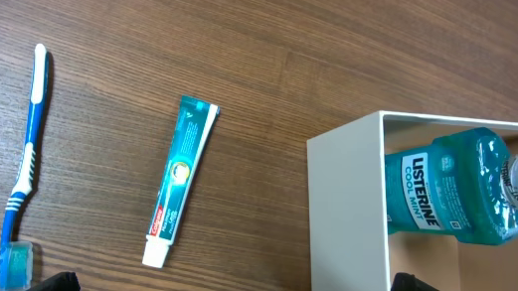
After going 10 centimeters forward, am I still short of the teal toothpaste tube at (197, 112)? Yes.
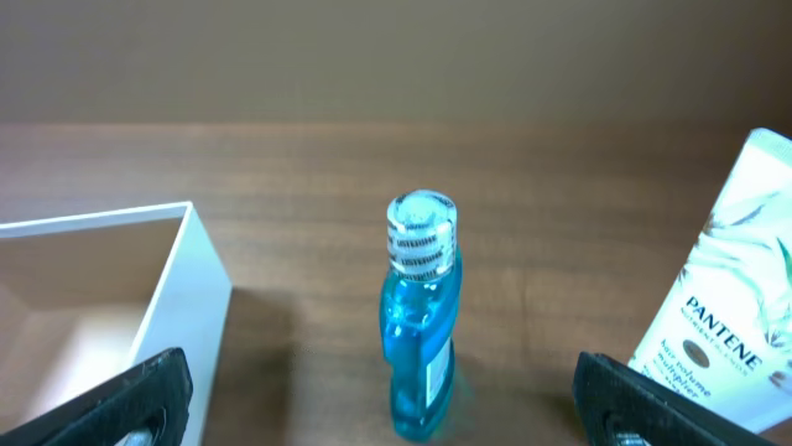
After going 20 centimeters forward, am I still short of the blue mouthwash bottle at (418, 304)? No.
